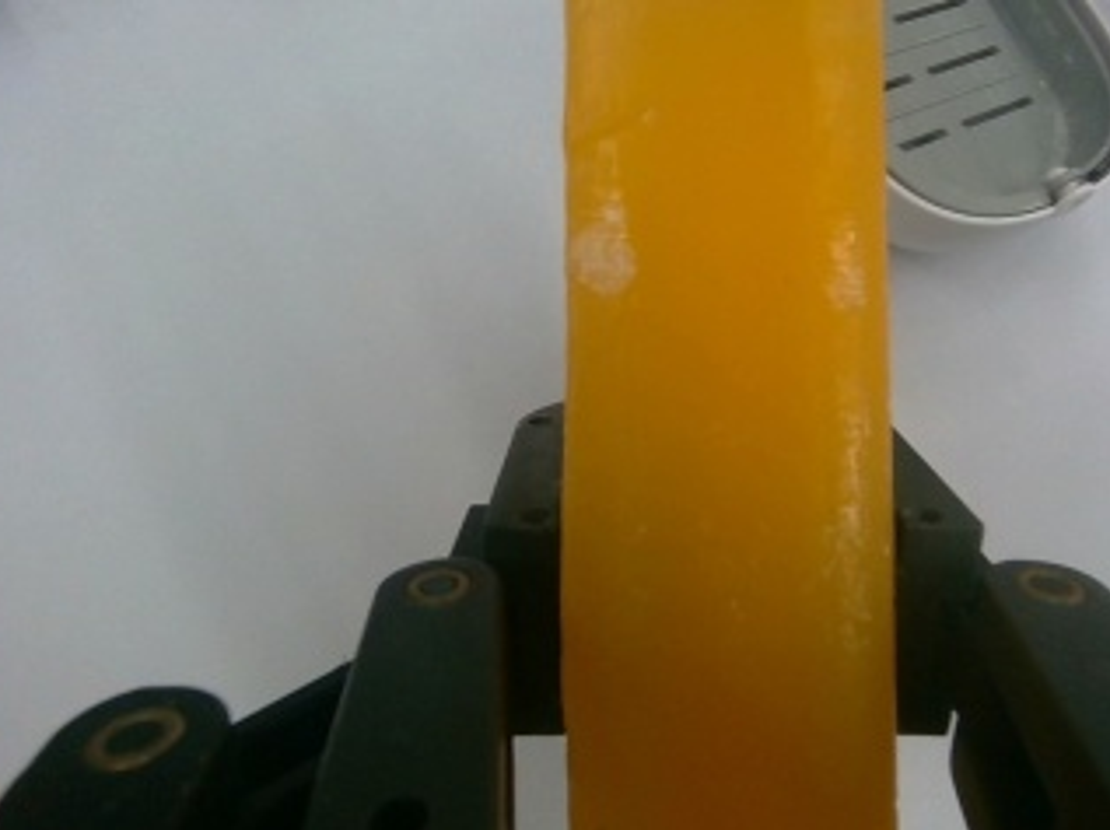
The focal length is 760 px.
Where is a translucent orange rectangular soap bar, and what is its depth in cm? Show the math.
Location: (730, 691)
Edges: (569, 421), (888, 418)
Apparent size = √((888 - 569)² + (421 - 418)²) = 319 px
True size ≈ 3.0 cm
Depth = focal length × true size / apparent size = 760 × 3.0 / 319 = 7.1 cm
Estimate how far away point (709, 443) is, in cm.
6.9
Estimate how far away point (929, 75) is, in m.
0.192
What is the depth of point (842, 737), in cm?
6.8
